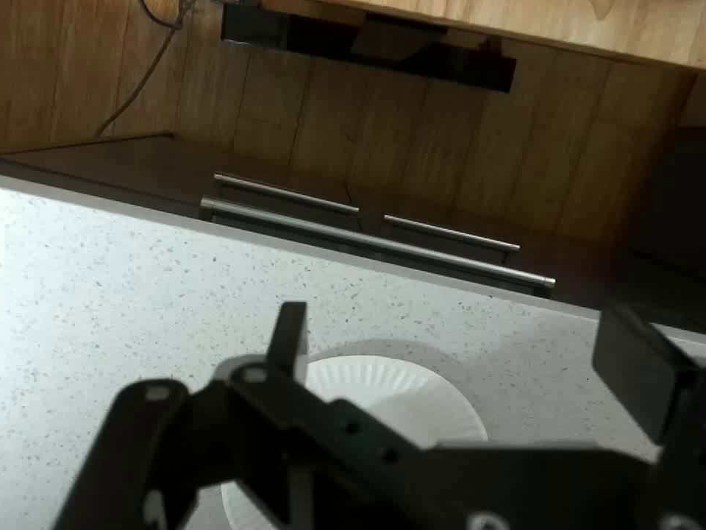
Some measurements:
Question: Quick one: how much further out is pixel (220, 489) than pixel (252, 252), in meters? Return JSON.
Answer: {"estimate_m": 0.06}

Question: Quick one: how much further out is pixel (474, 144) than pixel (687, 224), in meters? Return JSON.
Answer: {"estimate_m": 0.16}

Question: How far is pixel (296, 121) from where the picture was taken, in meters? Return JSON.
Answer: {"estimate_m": 1.21}

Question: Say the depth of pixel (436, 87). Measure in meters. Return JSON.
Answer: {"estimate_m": 1.21}

